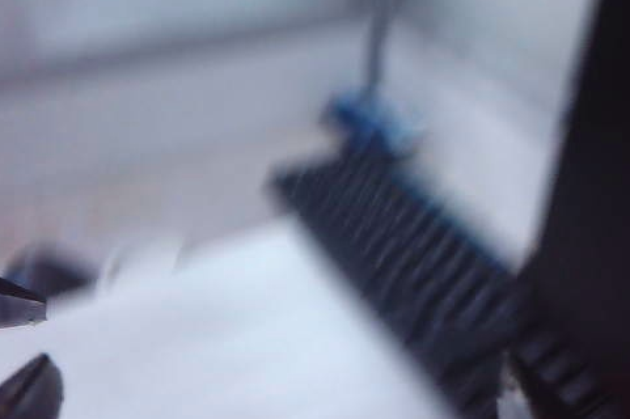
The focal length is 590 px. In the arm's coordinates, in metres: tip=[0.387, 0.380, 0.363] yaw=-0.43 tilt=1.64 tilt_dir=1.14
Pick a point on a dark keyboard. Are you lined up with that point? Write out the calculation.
Dark keyboard: at (421, 265)
Spot straight below the gripper: below the picture
Offset right in the picture: about 0.082 m
Offset up in the picture: about 0.336 m
Picture right, in the arm's axes = (cos(yaw), sin(yaw)) = (cos(-0.43), sin(-0.43)) = (0.909, -0.417)
Picture up, in the arm's axes = (-sin(yaw), cos(yaw)) = (0.417, 0.909)
Move = offset right * picture right + offset up * picture up = 0.082 * (0.909, -0.417) + 0.336 * (0.417, 0.909) = (0.215, 0.271) m
Goal = tip + move = (0.387, 0.380) + (0.215, 0.271) = (0.602, 0.651) m
Length of the move = sqrt(0.215^2 + 0.271^2) = 0.346 m
Lined up (within 0.02 m)? 0.346 >= 0.02, so no
